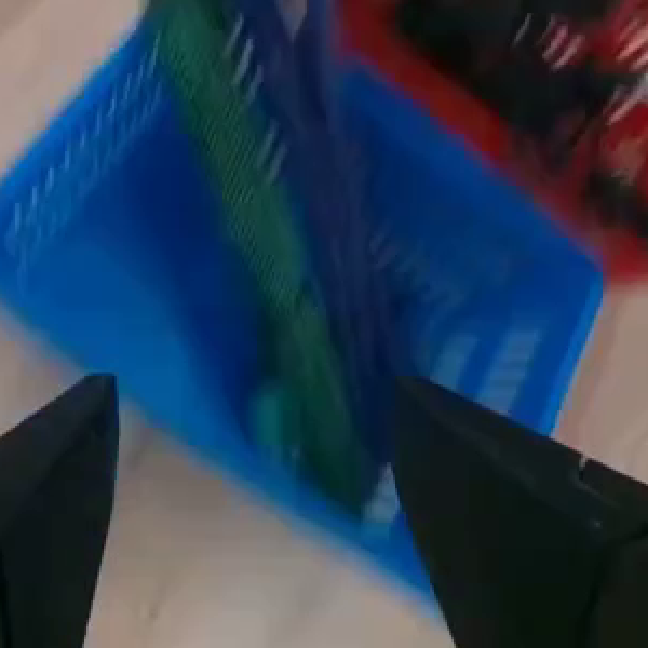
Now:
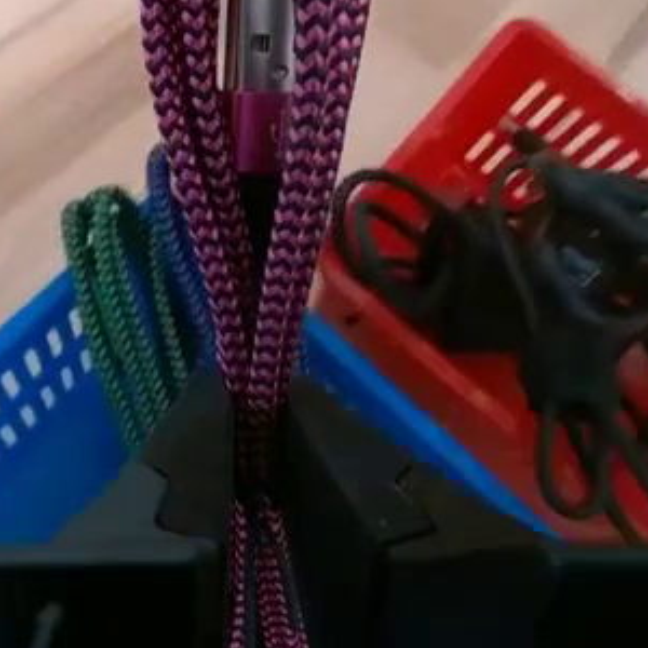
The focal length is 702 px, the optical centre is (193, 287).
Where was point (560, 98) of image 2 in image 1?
out of view
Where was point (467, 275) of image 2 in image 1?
[441, 25]
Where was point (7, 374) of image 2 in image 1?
[99, 113]
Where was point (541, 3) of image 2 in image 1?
out of view
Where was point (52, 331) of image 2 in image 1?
[133, 77]
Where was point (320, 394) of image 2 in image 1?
on the gripper
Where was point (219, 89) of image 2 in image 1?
out of view
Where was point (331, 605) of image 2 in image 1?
on the gripper
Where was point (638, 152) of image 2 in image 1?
out of view
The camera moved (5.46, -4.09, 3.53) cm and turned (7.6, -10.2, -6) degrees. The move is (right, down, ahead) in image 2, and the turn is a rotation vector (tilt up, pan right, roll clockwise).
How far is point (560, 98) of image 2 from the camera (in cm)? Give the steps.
Match in image 1: out of view, so can't triangulate
Depth ≈ 21.2 cm
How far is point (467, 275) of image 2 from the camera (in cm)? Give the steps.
Match in image 1: (441, 25)
Lens distortion: small
Corrected for the turn = (441, 25) rotated by (-7.6, 10.2, 6) degrees = (603, 144)
Disparity in x = 603 − 467 = 136 px
Pixels from centre = 603 − 193 = 410 px
Depth = (focal length × move right − pixels from centre × move ahead) / disparity = (702 × 5.46 − 410 × 3.53) / 136 = (3832.92 − 1447.3) / 136 = 2385.62 / 136 = 17.5 cm
